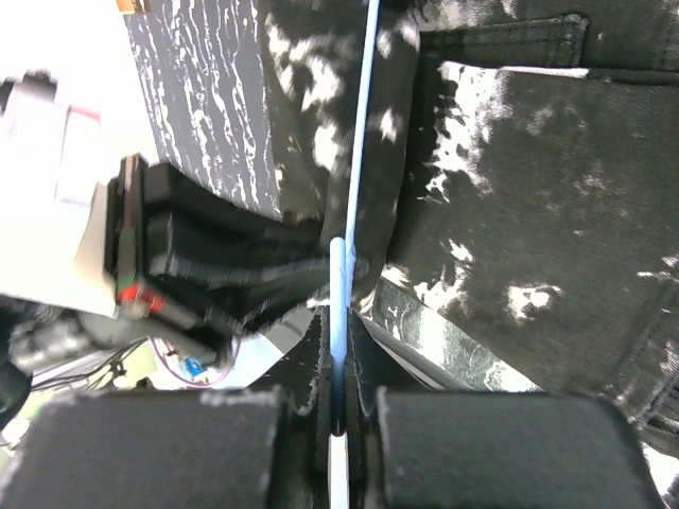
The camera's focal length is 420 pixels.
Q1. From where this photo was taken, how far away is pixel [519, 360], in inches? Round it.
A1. 9

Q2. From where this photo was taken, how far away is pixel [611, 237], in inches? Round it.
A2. 7

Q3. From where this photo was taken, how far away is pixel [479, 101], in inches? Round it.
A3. 8

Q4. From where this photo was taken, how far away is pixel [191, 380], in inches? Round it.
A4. 43

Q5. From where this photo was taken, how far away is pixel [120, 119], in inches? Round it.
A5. 29

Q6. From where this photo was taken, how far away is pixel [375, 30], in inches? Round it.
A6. 8

